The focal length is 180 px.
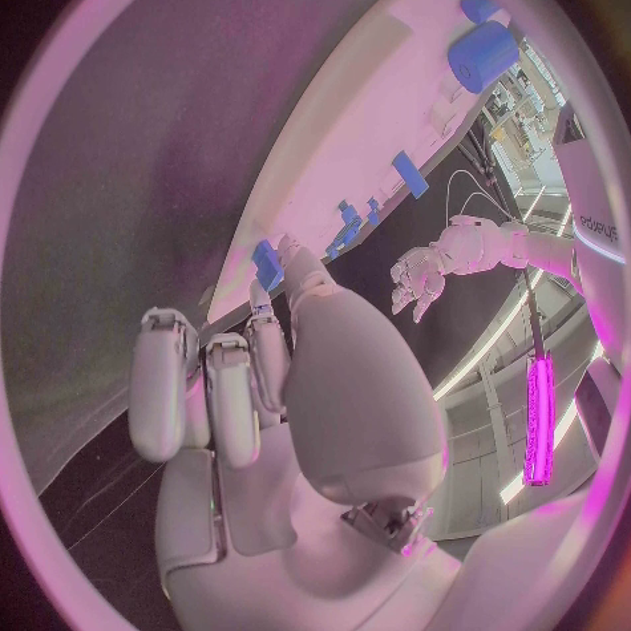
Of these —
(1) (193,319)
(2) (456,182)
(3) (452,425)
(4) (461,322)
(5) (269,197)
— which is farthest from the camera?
(3) (452,425)

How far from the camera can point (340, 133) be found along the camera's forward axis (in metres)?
0.065

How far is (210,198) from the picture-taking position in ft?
0.221

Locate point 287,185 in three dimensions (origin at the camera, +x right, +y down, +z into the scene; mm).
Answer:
(-13, -51, 78)

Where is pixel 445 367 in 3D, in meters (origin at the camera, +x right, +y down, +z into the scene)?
(0.911, 0.289, 1.044)

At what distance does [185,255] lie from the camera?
0.265 feet

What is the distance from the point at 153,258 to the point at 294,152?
0.255 ft

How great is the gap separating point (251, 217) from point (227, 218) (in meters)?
0.014

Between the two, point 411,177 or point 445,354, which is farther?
point 445,354

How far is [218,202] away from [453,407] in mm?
3110

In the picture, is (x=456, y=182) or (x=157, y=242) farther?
(x=456, y=182)

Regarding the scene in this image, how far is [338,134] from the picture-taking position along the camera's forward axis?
0.065 m

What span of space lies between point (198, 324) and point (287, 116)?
166 millimetres

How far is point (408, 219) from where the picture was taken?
2.347ft

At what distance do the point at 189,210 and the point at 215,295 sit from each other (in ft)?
0.283

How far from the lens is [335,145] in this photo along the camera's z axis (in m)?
0.070

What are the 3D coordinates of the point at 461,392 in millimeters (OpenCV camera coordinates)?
(2214, 931, 2093)

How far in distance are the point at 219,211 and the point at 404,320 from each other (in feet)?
3.723

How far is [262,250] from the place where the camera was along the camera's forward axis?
0.122 meters

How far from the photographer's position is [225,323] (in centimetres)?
22.3

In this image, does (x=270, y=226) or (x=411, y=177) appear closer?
(x=270, y=226)

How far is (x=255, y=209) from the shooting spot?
0.090 m

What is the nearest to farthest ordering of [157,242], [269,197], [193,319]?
[157,242] < [269,197] < [193,319]
